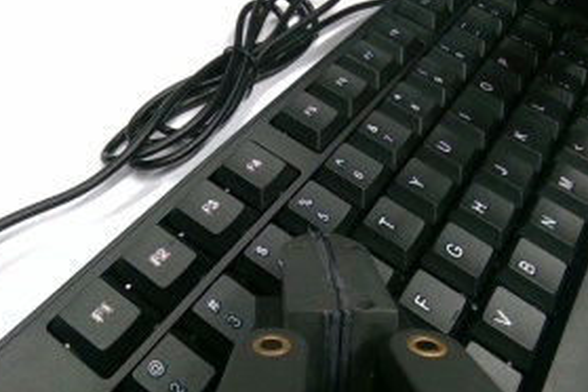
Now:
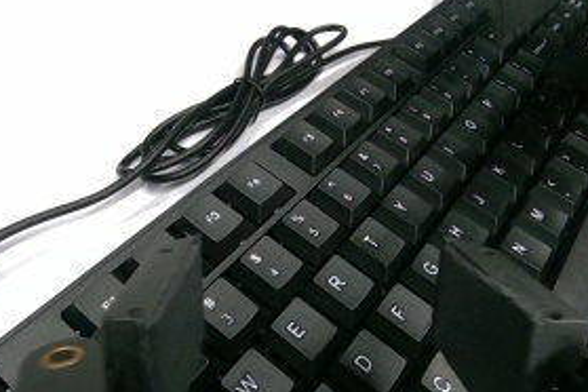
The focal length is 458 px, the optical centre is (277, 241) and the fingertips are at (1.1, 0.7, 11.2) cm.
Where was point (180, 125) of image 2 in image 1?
[168, 103]
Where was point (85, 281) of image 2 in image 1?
[72, 287]
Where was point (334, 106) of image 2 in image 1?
[336, 73]
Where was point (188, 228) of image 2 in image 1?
[184, 220]
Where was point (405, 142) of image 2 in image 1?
[417, 110]
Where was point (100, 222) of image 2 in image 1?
[85, 217]
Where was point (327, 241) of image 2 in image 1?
[339, 226]
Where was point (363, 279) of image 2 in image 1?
[381, 266]
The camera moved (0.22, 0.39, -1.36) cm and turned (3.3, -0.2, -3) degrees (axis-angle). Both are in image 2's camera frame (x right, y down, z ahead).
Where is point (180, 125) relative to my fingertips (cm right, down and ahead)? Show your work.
Same point in image 1: (168, 103)
Lens distortion: small
Corrected for the turn = (168, 103) rotated by (-3.3, 0.2, 3) degrees = (178, 126)
Parallax in x = 178 − 180 = -2 px, too small to triangulate
Estimated depth ≈ 16.8 cm
Right of the camera = (x − centre x) × depth ÷ focal length = (180 − 277) × 16.8 ÷ 458 = -3.6 cm
Down from the camera = (y − centre y) × depth ÷ focal length = (125 − 241) × 16.8 ÷ 458 = -4.3 cm
From the fingertips = (right, down, depth) − fingertips = (-3.6, -4.3, 16.8) − (1.1, 0.7, 11.2) = (-4.7, -5.0, 5.6) cm
Would closing now pinch that exact spot? no
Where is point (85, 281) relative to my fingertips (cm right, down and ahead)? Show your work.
Same point in image 1: (72, 287)
Lens distortion: small
Corrected for the turn = (72, 287) rotated by (-3.3, 0.2, 3) degrees = (70, 303)
Parallax in y = 303 − 281 = 22 px
Pixels from centre = 303 − 241 = 62 px
Depth = (focal length × move down − pixels from centre × move ahead) ÷ parallax = (458 × 0.39 − 62 × (-1.36)) ÷ 22 = (178.62 − (-84.32)) ÷ 22 = 262.94 ÷ 22 = 12.0 cm
Right of the camera = (x − centre x) × depth ÷ focal length = (85 − 277) × 12.0 ÷ 458 = -5.0 cm
Down from the camera = (y − centre y) × depth ÷ focal length = (281 − 241) × 12.0 ÷ 458 = 1.0 cm
From the fingertips = (right, down, depth) − fingertips = (-5.0, 1.0, 12.0) − (1.1, 0.7, 11.2) = (-6.1, 0.3, 0.8) cm
Would closing now pinch that exact spot? no
